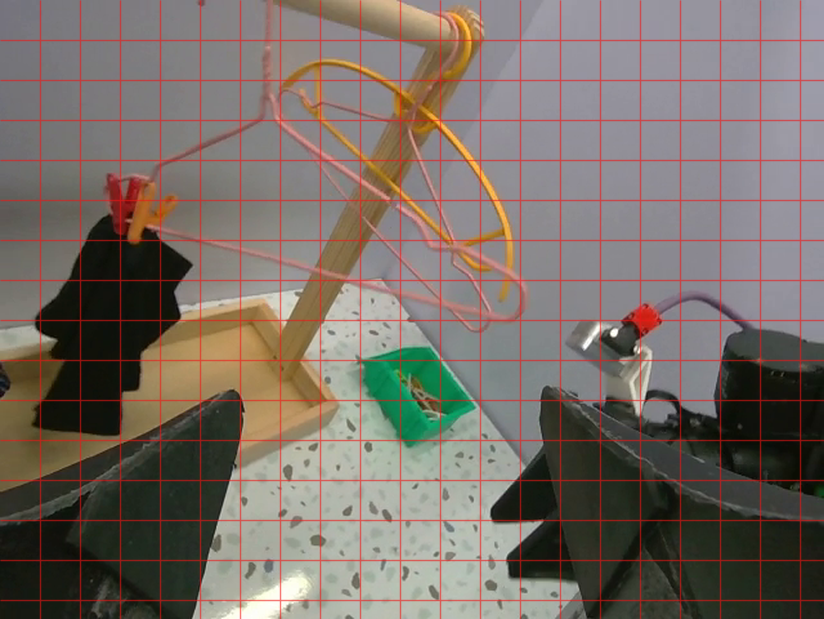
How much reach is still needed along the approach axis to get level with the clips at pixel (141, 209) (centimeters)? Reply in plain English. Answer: 26.2 centimeters forward.
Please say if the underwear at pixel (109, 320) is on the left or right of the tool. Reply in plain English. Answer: Left, as far as I can tell.
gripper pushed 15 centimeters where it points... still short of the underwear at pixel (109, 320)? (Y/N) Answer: Y
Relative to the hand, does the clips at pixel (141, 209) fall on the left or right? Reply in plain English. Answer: I'd say left.
